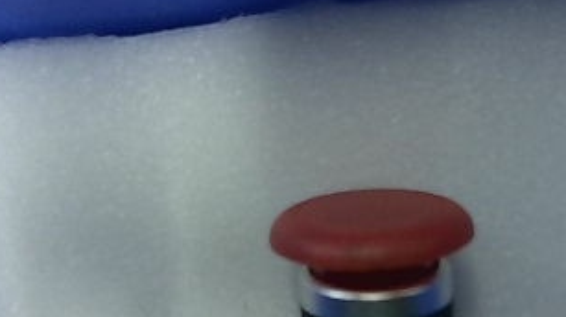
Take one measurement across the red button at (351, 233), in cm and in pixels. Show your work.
Physical size ≈ 4.1 cm
Opposite edges: (271, 235), (472, 231)
Size in pixels = √((472 - 271)² + (235 - 231)²) = 201 px
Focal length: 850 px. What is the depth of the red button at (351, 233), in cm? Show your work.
Distance from the camera = focal length × physical size / size in pixels = 850 × 4.1 / 201 = 17.3 cm
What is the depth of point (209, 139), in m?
0.191
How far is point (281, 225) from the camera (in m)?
0.174
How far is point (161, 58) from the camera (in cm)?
18.8
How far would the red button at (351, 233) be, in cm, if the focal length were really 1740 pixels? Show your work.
Distance from the camera = focal length × physical size / size in pixels = 1740 × 4.1 / 201 = 35.5 cm
